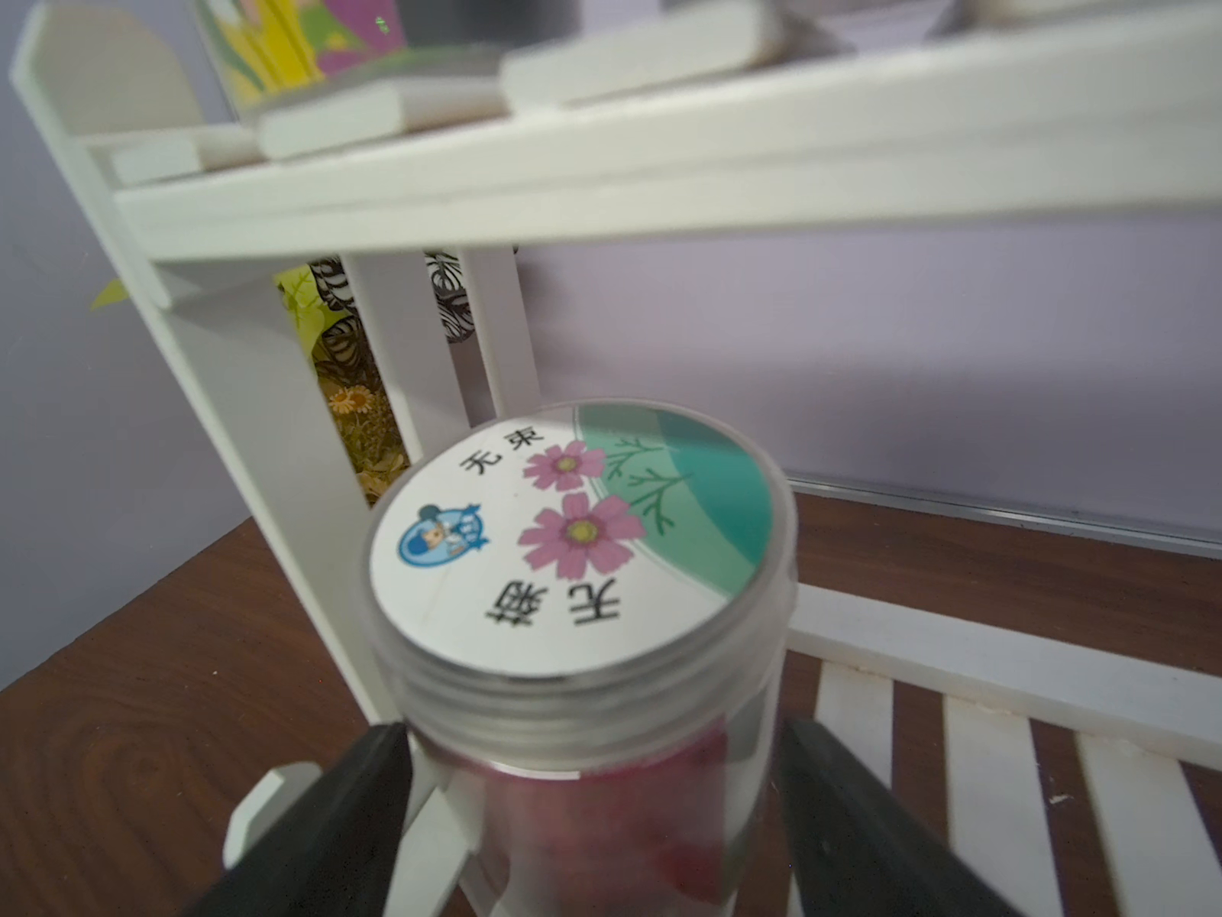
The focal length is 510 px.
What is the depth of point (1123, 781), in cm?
12.9
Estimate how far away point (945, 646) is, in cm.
15.8
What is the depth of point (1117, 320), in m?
0.331
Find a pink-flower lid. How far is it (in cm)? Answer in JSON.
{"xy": [567, 539], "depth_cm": 9.4}
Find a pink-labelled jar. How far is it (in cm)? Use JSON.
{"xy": [577, 603], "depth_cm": 8.2}
